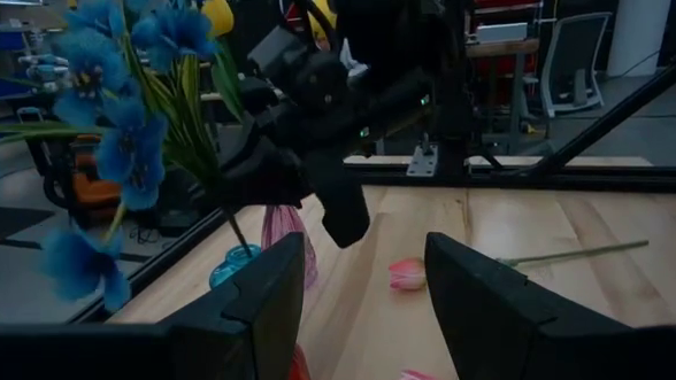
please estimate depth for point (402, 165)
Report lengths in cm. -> 77 cm.
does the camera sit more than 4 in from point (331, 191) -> Yes.
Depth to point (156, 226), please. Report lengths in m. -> 2.45 m.
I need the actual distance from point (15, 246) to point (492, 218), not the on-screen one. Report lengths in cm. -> 311 cm.
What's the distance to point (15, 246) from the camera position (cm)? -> 249 cm.
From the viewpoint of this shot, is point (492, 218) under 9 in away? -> No.
